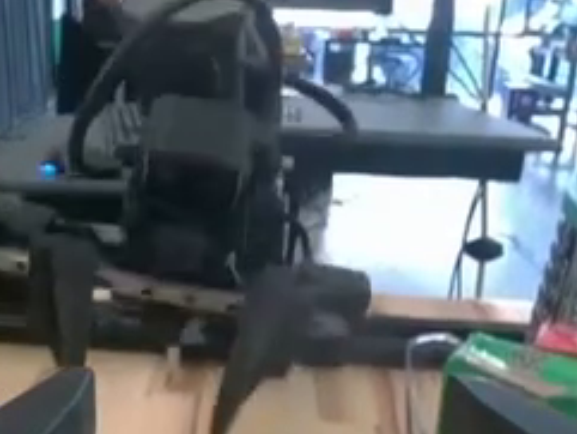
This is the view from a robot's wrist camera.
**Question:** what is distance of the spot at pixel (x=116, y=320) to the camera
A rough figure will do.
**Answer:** 69 cm

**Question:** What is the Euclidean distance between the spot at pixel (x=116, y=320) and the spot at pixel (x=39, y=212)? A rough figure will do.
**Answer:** 35 cm

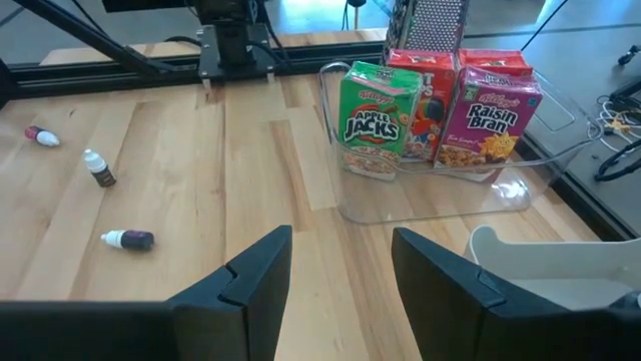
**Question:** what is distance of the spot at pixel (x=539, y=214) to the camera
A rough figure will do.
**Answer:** 36 cm

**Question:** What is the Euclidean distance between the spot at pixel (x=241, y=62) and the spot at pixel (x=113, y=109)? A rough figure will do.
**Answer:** 21 cm

